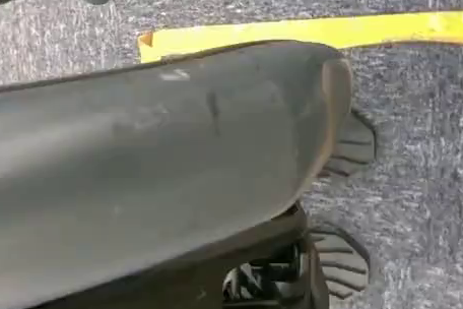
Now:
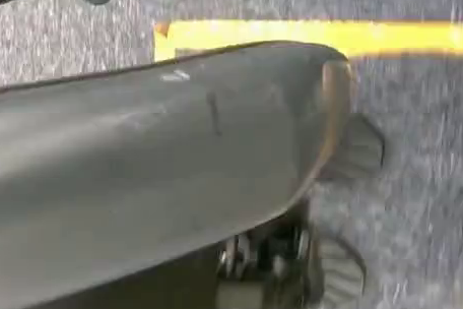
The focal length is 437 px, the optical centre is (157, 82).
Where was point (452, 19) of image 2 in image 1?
[430, 8]
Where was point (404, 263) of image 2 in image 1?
[406, 250]
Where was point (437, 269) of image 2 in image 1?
[438, 253]
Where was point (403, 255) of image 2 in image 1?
[404, 243]
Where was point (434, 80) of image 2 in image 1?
[418, 69]
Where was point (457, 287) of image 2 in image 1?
[459, 268]
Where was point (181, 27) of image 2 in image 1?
[165, 35]
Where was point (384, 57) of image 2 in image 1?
[367, 49]
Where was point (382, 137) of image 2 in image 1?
[372, 128]
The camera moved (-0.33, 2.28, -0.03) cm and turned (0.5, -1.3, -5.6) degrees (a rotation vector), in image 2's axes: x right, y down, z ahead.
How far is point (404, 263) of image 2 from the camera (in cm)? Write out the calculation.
Same point in image 1: (406, 250)
Lens distortion: small
With the camera's turn undone = (406, 250) rotated by (-0.5, 1.3, 5.6) degrees = (402, 281)
Parallax in y = 281 - 263 = 18 px
Pixels from centre = 281 - 82 = 199 px
Depth = (focal length * move down - pixels from centre * move ahead) / parallax = (437 * 2.28 - 199 * (-0.03)) / 18 = (996.36 - (-5.97)) / 18 = 1002.33 / 18 = 55.7 cm
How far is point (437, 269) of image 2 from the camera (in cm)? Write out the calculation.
Same point in image 1: (438, 253)
Lens distortion: too large to triangulate
Depth ~ 53.4 cm
